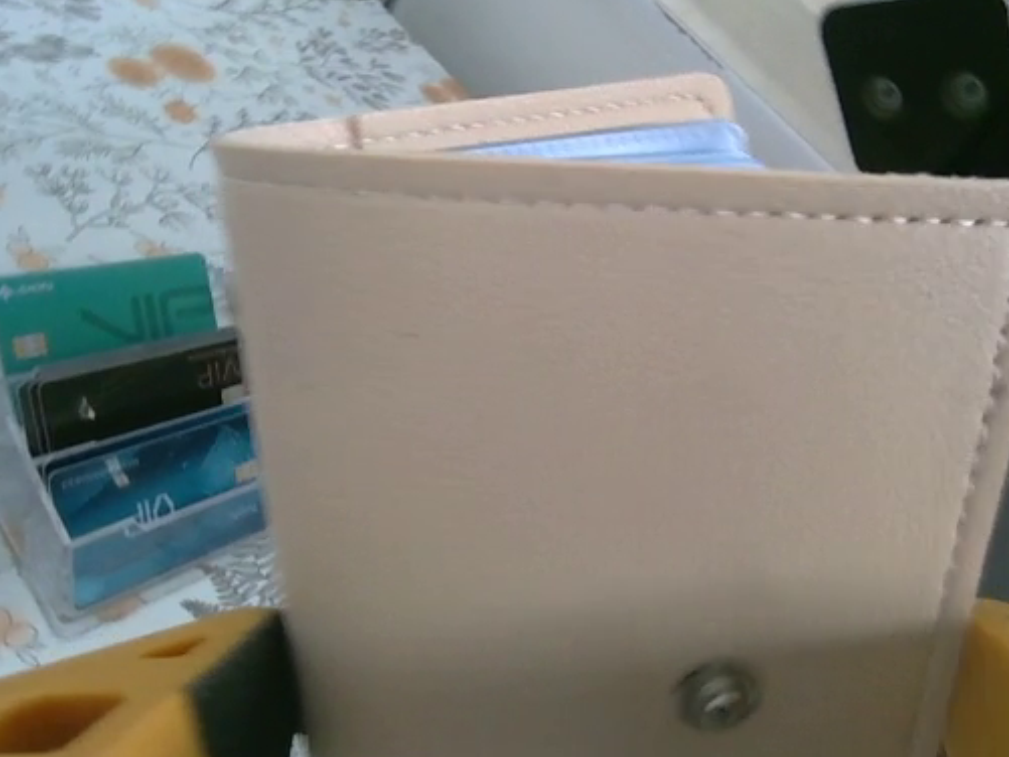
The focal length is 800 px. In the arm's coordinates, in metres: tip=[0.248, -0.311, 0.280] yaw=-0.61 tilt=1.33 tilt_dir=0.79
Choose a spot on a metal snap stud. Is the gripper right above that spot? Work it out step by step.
Metal snap stud: pixel (719, 691)
Going straight down, the gripper lands at: (612, 643)
Error right in the image ≈ 0.003 m
Error up in the image ≈ -0.010 m
Image right, in the arm's axes = (cos(yaw), sin(yaw)) = (cos(-0.61), sin(-0.61)) = (0.820, -0.573)
Image up, in the arm's axes = (-sin(yaw), cos(yaw)) = (0.573, 0.820)
Move = error right × image right + error up × image up = 0.003 × (0.820, -0.573) + (-0.010) × (0.573, 0.820) = (-0.003, -0.010) m
Goal = tip + move = (0.248, -0.311) + (-0.003, -0.010) = (0.245, -0.321) m
Length of the move = √((-0.003)² + (-0.010)²) = 0.010 m
Lined up (within 0.02 m)? 0.010 < 0.02, so yes
